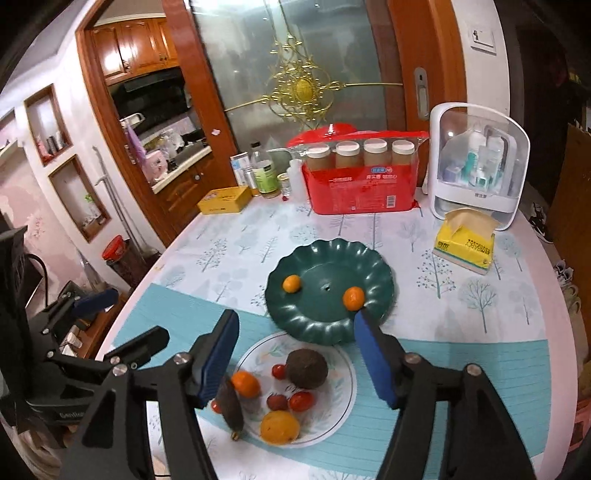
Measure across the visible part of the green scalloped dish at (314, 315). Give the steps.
Real size ≈ 23.7 cm
Opposite edges: (266, 301), (394, 282)
Apparent size = √((394 − 266)² + (301 − 282)²) = 129 px
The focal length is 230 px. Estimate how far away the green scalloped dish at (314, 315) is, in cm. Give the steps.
Depth = focal length × real size / apparent size = 230 × 23.7 / 129 = 42.3 cm
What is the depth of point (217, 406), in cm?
27.4
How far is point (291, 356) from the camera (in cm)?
30.2
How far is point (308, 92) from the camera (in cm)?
55.0
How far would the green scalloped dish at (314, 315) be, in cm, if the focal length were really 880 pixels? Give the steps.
Depth = focal length × real size / apparent size = 880 × 23.7 / 129 = 161.7 cm
